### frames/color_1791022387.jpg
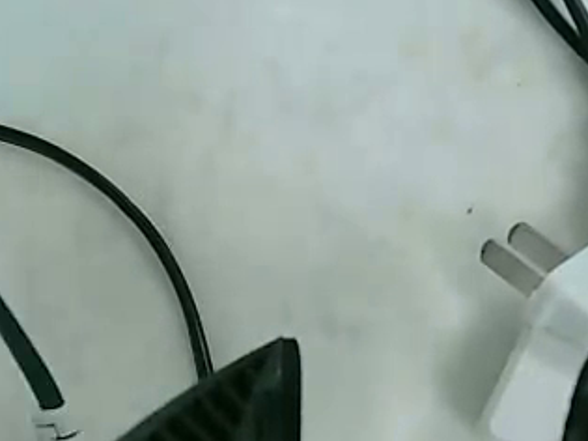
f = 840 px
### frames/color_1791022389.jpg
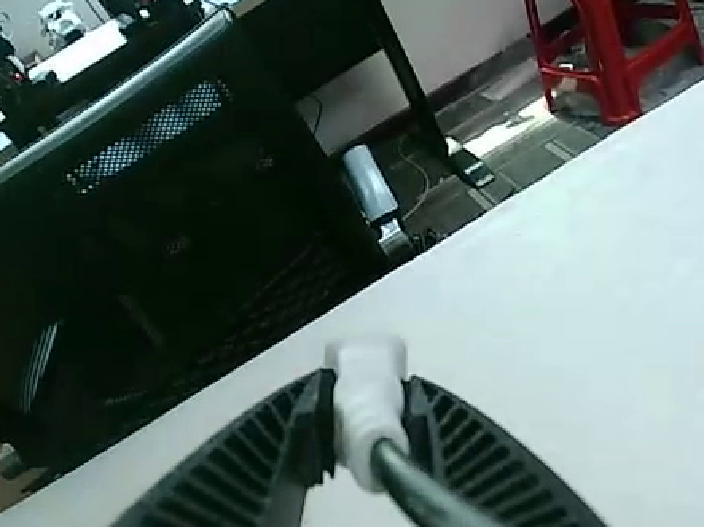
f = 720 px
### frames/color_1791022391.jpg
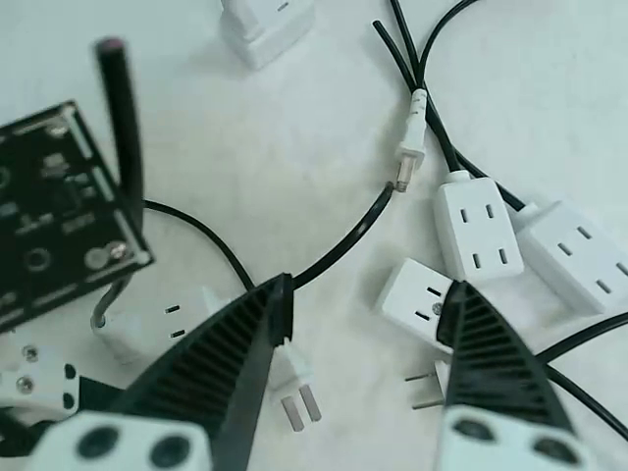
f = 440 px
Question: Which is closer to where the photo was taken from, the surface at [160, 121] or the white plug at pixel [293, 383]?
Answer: I'd say the white plug at pixel [293, 383].

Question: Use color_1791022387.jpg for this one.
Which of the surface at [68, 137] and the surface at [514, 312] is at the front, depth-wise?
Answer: The surface at [514, 312] is nearer the lens.

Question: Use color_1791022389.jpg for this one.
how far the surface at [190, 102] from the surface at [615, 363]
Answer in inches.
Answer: It's about 15 inches.

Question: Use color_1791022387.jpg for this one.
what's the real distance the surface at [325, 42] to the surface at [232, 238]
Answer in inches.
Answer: 2 inches or so.

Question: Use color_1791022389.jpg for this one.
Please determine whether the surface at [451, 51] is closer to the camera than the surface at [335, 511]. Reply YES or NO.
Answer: NO

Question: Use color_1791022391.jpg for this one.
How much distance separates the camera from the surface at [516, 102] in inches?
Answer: 9 inches or so.

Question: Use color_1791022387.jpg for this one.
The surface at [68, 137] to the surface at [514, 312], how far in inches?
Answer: About 5 inches apart.

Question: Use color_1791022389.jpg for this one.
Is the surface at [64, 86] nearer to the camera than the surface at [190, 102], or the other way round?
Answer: The surface at [190, 102] is closest.

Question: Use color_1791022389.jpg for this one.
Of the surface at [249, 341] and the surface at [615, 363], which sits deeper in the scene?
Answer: My answer is the surface at [249, 341].

